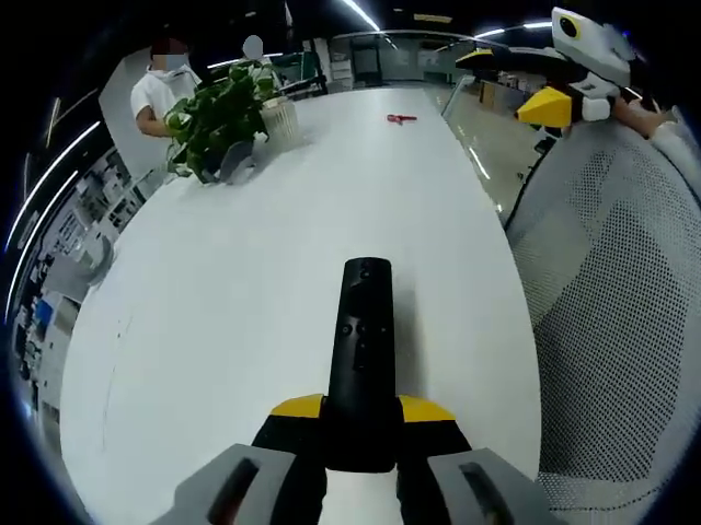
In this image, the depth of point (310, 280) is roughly 23.9 cm.
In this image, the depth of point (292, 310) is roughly 22.0 cm.
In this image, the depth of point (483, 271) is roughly 21.8 cm.
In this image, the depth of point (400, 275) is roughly 22.8 cm.
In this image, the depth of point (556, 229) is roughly 17.7 cm.
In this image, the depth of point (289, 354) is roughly 19.3 cm.
